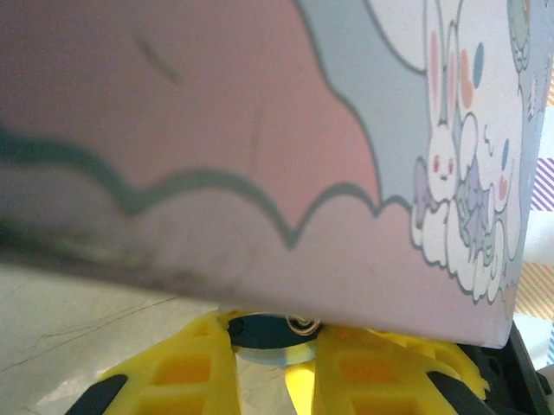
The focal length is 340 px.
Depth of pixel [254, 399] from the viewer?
around 14 cm
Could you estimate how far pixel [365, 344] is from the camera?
around 7 cm
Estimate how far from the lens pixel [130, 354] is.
around 10 cm
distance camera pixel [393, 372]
around 7 cm
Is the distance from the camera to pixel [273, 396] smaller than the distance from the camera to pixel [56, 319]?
nope
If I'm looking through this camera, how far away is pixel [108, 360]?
around 9 cm
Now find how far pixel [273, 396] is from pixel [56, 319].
around 10 cm
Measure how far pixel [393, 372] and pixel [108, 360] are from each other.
around 8 cm
